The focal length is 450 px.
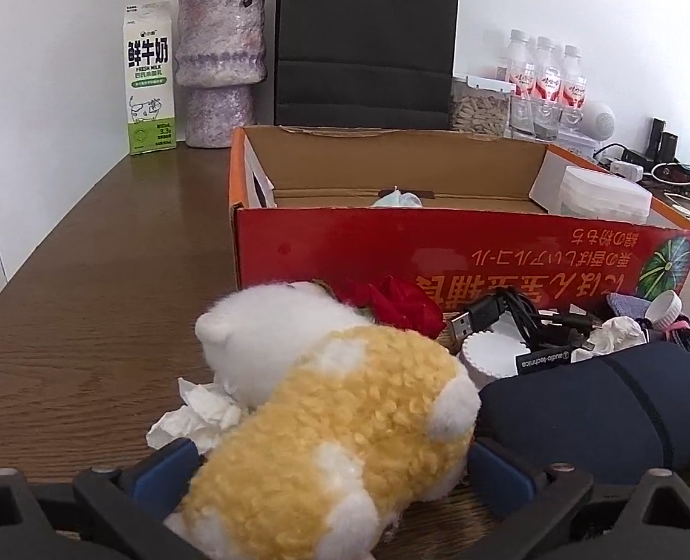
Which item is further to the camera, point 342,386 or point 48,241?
point 48,241

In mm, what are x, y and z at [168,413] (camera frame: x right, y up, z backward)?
(-75, -55, -175)

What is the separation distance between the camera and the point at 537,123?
64.0 centimetres

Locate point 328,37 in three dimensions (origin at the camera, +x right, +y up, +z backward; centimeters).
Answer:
(-2.1, 34.1, -56.7)

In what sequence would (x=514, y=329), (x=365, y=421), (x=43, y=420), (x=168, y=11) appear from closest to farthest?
(x=365, y=421)
(x=43, y=420)
(x=514, y=329)
(x=168, y=11)

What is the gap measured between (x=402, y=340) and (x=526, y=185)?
1.299 feet

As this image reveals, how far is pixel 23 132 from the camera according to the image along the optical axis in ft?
2.045

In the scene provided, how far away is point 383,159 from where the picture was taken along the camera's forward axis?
16.69 inches

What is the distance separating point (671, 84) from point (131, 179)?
3.533ft

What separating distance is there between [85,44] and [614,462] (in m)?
0.826

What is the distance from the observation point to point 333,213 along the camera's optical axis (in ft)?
0.661

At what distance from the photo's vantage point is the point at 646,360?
18.0 centimetres

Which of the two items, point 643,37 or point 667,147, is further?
point 667,147

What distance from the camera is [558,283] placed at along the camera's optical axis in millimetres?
248

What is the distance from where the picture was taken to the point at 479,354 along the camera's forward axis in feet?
0.670

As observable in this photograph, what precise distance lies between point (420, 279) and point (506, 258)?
50mm

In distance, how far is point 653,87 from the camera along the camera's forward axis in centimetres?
75.7

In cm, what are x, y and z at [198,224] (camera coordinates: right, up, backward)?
(-12.3, 4.9, -36.8)

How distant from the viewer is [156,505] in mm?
99

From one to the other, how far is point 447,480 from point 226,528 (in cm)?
7.3

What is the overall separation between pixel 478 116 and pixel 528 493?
0.661 metres

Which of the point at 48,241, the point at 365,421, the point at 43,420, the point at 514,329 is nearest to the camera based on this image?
the point at 365,421
